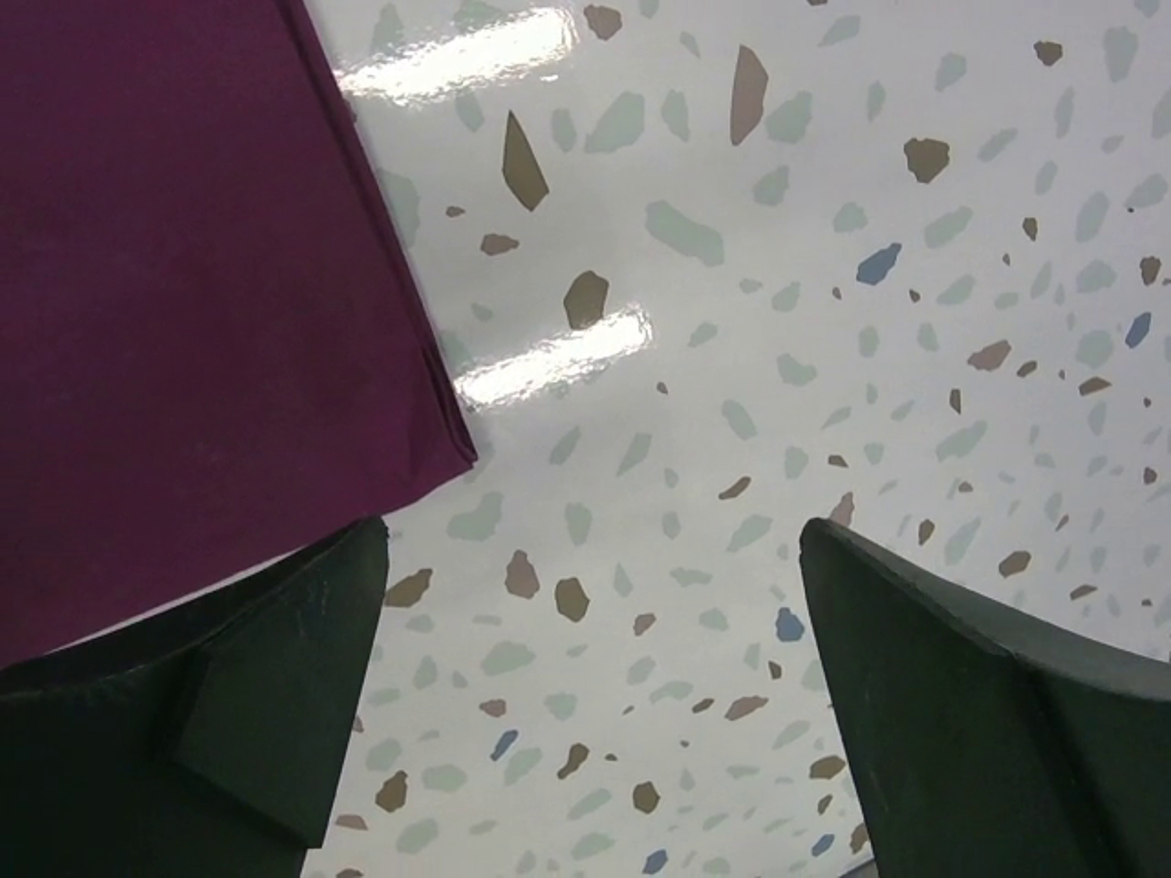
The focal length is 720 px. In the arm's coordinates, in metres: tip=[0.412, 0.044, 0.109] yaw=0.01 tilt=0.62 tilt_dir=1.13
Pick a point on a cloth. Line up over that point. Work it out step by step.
Cloth: pixel (225, 388)
Where the gripper would land: (510, 413)
Gap right in the picture ≈ -0.083 m
Gap up in the picture ≈ 0.016 m
Picture right, in the arm's axes = (cos(yaw), sin(yaw)) = (cos(0.01), sin(0.01)) = (1.000, 0.010)
Picture up, in the arm's axes = (-sin(yaw), cos(yaw)) = (-0.010, 1.000)
Move = gap right × picture right + gap up × picture up = -0.083 × (1.000, 0.010) + 0.016 × (-0.010, 1.000) = (-0.083, 0.015) m
Target = tip + move = (0.412, 0.044) + (-0.083, 0.015) = (0.329, 0.059) m
Distance to move = √((-0.083)² + 0.015²) = 0.084 m
Lined up to begin with (within 0.02 m)? 0.084 ≥ 0.02, so no
